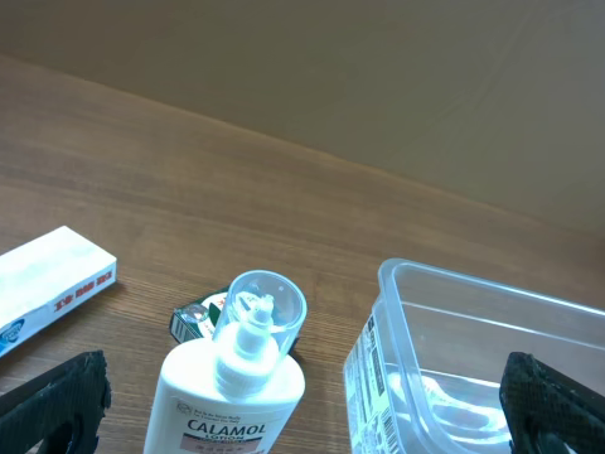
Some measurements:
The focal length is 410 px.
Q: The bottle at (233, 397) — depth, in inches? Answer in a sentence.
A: The camera is 6.1 inches from the bottle at (233, 397).
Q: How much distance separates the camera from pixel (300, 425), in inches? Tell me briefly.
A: 10.4 inches or so.
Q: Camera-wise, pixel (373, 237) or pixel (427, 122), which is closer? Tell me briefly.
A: Closer: pixel (373, 237)
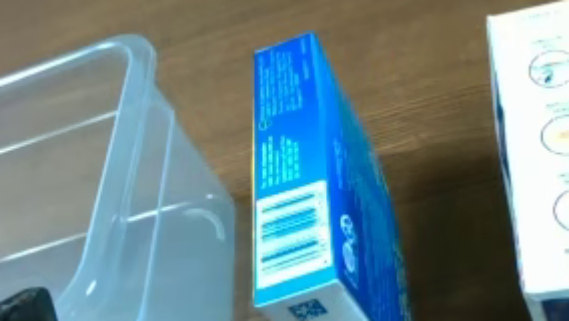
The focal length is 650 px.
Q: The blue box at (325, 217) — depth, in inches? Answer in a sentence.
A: The camera is 7.2 inches from the blue box at (325, 217).
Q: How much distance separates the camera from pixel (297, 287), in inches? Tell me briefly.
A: 6.8 inches or so.
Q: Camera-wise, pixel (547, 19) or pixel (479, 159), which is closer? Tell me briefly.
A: Closer: pixel (547, 19)
